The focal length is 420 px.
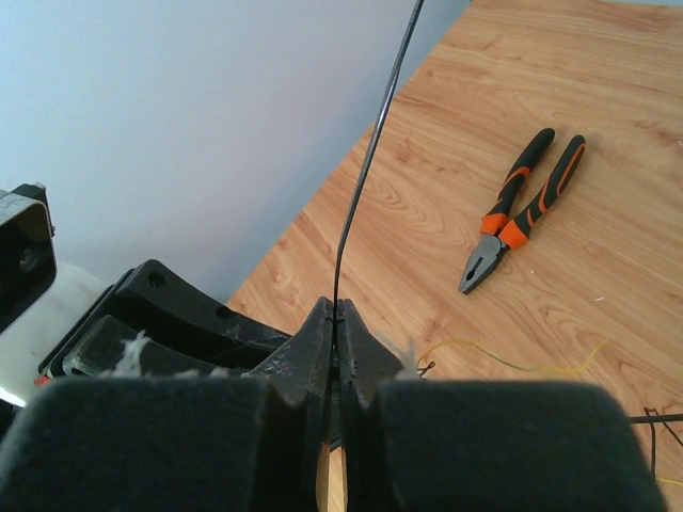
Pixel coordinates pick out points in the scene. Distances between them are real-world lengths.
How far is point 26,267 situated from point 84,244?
51.1 cm

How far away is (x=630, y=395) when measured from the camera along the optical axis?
32.4 centimetres

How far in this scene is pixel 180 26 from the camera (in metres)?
0.51

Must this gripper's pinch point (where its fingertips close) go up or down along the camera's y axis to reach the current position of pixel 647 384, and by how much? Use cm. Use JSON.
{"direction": "down", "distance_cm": 8.3}

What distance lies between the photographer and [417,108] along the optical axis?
1.997 feet

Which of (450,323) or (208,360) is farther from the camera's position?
(450,323)

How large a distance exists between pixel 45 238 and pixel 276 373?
129mm

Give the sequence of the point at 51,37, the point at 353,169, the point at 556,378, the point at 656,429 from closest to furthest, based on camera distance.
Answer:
the point at 656,429 < the point at 556,378 < the point at 51,37 < the point at 353,169

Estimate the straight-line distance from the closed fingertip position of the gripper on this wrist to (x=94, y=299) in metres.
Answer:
0.10

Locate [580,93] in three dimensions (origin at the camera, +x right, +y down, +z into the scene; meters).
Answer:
(0.268, -0.177, 0.456)

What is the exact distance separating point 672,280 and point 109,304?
0.40 m

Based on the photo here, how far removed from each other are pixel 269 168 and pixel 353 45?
0.739 feet

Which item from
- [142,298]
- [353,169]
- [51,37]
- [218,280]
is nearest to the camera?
[142,298]

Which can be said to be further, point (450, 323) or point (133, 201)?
point (133, 201)

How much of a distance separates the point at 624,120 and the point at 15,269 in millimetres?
503

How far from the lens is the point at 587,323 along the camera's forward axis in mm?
362

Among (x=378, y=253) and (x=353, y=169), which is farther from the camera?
(x=353, y=169)

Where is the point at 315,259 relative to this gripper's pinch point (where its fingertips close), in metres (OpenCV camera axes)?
(-0.028, -0.010, 0.465)

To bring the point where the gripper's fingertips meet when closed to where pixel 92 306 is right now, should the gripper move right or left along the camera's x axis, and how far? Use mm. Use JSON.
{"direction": "left", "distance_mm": 96}

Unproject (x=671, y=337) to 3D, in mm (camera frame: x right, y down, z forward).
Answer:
(262, 66, 323)

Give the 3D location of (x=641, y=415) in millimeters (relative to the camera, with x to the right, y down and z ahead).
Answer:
(233, 125, 315)

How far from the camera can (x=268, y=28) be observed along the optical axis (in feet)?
1.82

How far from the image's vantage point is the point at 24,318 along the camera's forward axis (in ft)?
0.52

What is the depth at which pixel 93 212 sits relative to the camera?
57.7 centimetres

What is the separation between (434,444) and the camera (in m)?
0.03

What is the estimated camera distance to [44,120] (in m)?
0.49

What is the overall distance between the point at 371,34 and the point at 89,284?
0.59 meters
